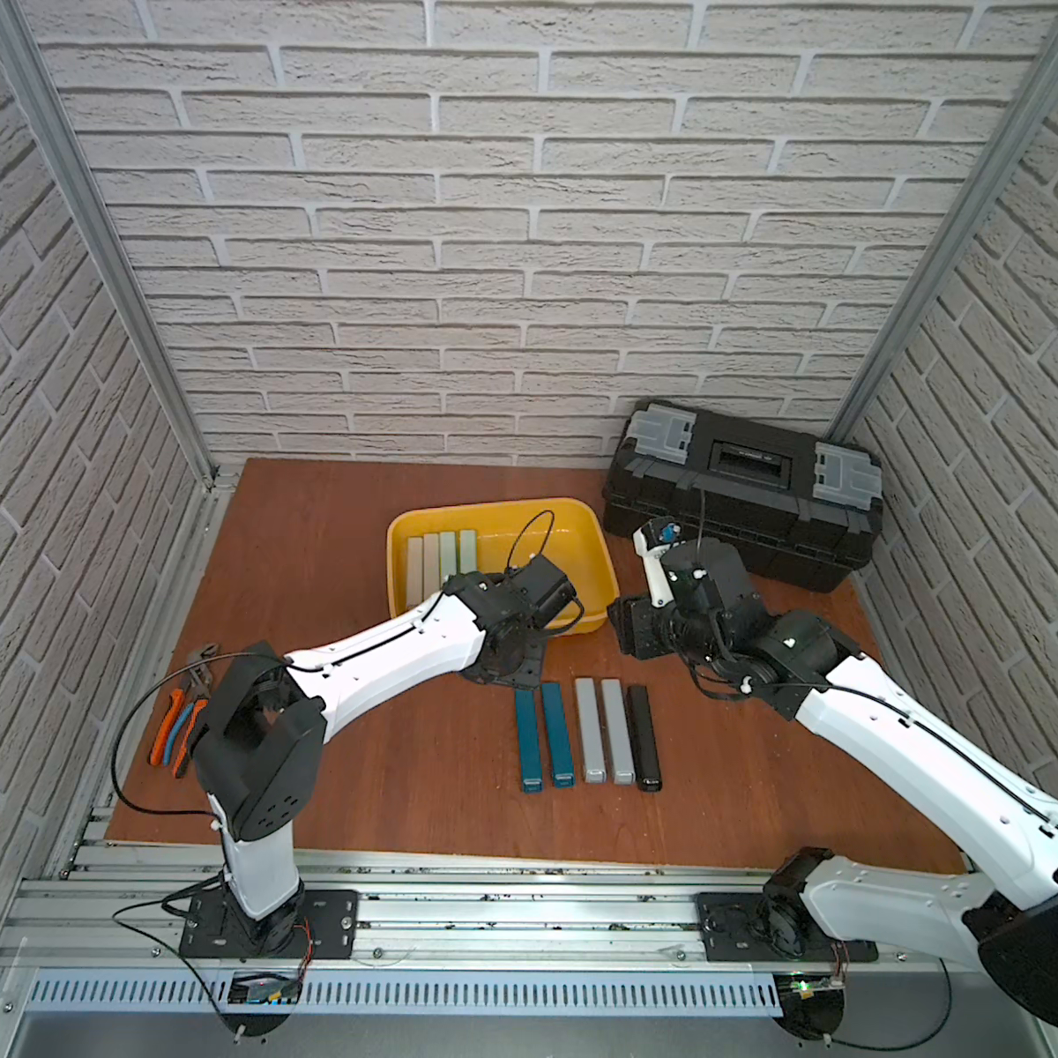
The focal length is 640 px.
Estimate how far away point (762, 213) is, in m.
0.90
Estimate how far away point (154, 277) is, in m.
0.97
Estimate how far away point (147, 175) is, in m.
0.86
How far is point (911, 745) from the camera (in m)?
0.46
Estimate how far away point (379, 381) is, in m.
1.12
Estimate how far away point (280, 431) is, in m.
1.20
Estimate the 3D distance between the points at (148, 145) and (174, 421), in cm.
44.5
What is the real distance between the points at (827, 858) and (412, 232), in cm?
93.4
